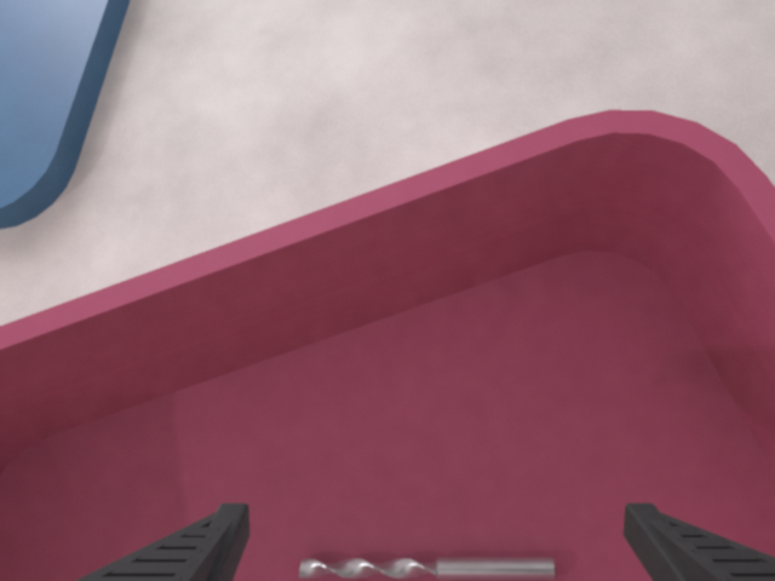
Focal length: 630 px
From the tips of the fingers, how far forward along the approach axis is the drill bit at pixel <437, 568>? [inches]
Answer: Still 2.2 in.
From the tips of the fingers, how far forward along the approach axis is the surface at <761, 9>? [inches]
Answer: Still 6.4 in.
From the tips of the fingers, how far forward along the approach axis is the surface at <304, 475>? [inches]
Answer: Still 3.4 in.
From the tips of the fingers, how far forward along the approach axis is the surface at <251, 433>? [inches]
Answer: Still 3.9 in.
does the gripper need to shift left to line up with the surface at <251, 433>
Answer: yep
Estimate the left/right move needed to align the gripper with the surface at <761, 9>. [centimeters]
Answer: It comes to 14.8 cm right.
